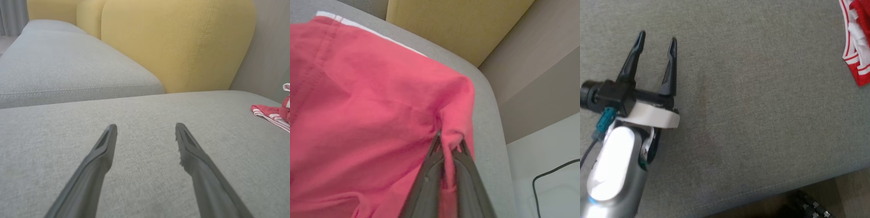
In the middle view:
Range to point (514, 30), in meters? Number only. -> 0.403
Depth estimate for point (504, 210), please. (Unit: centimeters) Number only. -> 19.7
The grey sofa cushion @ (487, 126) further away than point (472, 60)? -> no
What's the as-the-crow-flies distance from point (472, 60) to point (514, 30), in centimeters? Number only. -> 13.1
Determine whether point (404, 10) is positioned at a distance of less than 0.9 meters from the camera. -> yes
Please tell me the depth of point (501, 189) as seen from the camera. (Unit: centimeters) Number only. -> 21.6
